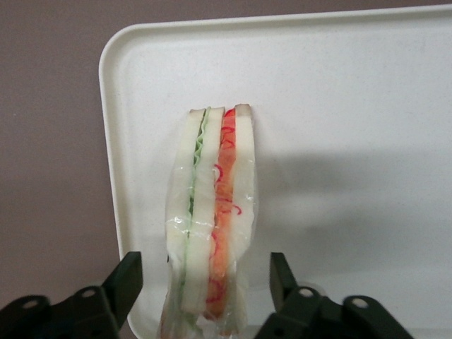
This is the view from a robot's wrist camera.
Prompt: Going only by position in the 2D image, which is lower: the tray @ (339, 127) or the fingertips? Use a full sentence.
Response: In the 2D image, the fingertips appear lower than the tray @ (339, 127).

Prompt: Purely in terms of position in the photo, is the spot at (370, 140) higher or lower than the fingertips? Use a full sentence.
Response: In the photo, the spot at (370, 140) appears higher than the fingertips.

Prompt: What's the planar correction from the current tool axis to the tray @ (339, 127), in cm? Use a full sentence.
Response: The gripper is lined up with the tray @ (339, 127) once it moves 9.6 cm to the right and 7.9 cm up.

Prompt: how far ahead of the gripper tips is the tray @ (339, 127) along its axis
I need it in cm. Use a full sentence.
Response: The axial distance from the jaws to the tray @ (339, 127) is 5.5 cm.

